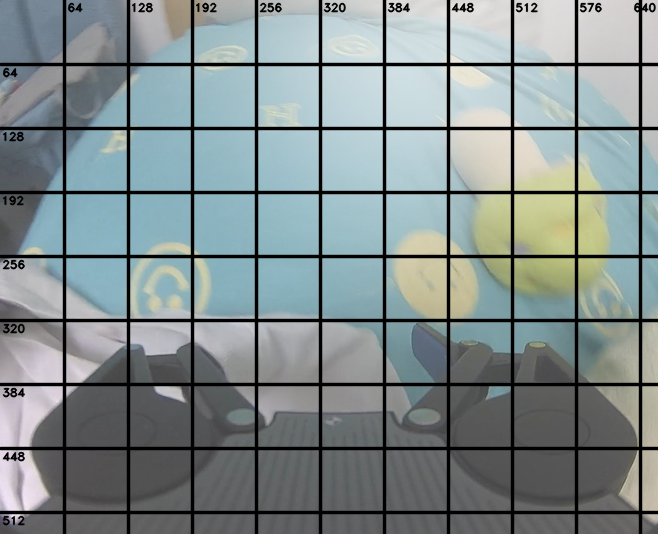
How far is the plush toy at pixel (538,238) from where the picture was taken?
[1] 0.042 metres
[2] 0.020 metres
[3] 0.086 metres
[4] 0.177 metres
[4] 0.177 metres
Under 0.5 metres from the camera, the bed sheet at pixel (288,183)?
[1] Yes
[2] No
[1] Yes
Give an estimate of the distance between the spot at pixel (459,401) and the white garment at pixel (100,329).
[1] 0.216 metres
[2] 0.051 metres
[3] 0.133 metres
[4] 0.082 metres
[1] 0.216 metres
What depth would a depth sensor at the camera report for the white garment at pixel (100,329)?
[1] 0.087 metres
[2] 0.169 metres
[2] 0.169 metres
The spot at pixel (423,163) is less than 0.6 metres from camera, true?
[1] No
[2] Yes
[2] Yes
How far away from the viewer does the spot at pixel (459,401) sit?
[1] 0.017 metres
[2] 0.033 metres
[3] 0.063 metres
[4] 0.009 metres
[3] 0.063 metres
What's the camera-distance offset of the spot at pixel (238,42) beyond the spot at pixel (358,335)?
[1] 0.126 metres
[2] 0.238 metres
[2] 0.238 metres
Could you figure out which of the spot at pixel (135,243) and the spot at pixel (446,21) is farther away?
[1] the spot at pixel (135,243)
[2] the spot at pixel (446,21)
[2] the spot at pixel (446,21)
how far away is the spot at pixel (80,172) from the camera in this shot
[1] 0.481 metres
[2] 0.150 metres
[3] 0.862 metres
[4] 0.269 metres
[4] 0.269 metres
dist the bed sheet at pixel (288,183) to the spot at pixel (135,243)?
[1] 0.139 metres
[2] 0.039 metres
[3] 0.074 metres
[1] 0.139 metres
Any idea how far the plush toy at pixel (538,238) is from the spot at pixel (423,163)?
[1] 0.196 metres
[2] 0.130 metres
[2] 0.130 metres
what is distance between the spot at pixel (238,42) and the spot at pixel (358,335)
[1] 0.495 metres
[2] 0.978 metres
[1] 0.495 metres
